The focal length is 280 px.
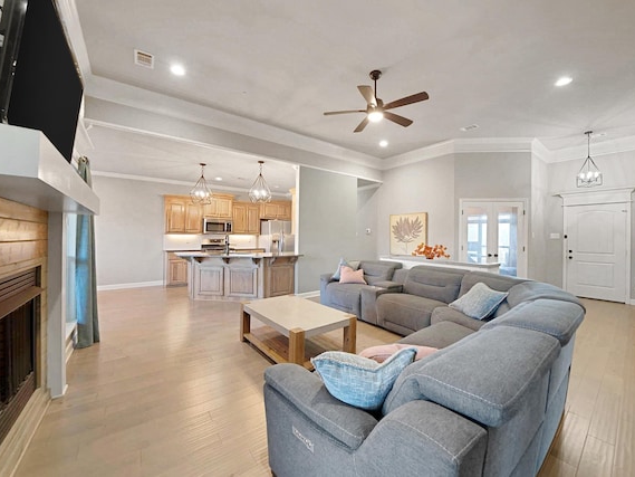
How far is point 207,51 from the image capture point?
3.03 meters

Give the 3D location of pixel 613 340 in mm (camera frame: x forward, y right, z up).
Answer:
(3364, 3709, -1273)

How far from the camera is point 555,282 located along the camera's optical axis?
19.5 ft

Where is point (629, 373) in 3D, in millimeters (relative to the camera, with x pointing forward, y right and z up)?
(2557, 2987, -1290)

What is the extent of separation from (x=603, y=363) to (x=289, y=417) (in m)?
3.43

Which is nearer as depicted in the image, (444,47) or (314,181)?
(444,47)

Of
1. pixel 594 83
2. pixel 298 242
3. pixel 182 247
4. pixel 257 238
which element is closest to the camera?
pixel 594 83

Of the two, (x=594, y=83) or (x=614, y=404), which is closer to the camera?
(x=614, y=404)

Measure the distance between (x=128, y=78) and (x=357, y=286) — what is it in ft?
13.5

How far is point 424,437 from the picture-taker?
2.53ft

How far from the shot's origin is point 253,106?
14.0 ft

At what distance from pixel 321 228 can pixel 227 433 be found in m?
4.41

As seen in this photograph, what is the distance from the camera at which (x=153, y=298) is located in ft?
18.9

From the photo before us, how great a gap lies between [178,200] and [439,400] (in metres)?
8.00

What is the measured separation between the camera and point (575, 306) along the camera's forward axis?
5.44 ft

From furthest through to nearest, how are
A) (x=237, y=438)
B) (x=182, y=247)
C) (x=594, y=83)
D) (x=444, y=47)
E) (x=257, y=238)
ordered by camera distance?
(x=257, y=238)
(x=182, y=247)
(x=594, y=83)
(x=444, y=47)
(x=237, y=438)

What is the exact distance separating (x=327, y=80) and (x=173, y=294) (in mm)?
5263

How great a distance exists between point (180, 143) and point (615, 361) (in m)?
6.54

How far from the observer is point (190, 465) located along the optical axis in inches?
64.6

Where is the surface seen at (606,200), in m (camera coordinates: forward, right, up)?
(5.28, 5.69, 0.74)

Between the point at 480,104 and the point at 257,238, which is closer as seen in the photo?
the point at 480,104

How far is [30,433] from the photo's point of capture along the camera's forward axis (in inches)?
73.7

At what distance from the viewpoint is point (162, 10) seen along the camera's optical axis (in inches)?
98.2
